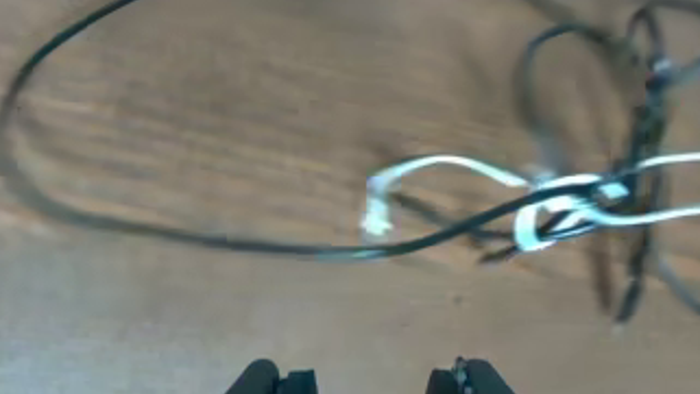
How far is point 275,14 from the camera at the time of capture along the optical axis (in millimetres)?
404

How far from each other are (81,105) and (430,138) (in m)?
0.20

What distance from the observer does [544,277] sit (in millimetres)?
432

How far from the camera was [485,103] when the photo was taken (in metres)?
0.44

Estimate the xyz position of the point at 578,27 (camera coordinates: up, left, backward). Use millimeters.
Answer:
(114, -154, -465)

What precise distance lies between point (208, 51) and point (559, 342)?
0.878 ft

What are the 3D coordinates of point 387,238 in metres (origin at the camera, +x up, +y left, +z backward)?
(-0.023, -0.021, -0.406)

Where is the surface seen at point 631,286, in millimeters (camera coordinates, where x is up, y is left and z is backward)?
(-57, -179, -449)

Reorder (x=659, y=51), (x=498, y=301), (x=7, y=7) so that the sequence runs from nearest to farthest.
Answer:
(x=7, y=7) → (x=498, y=301) → (x=659, y=51)

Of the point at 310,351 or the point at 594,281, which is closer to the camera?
the point at 310,351

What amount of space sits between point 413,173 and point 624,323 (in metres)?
0.17

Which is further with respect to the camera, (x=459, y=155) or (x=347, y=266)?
(x=459, y=155)

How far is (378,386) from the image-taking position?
0.39 m

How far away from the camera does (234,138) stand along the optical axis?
0.39 m

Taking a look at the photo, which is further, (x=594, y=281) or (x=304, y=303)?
(x=594, y=281)

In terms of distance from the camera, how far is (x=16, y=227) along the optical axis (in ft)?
1.15

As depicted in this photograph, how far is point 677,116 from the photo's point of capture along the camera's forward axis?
47.9 cm

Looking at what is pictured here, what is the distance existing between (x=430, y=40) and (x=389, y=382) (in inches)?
7.99

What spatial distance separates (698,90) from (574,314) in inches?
7.52

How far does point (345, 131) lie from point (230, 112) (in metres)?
0.07

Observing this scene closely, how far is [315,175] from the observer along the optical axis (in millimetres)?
398

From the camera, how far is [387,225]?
16.01 inches

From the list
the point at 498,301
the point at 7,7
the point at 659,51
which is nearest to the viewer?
the point at 7,7
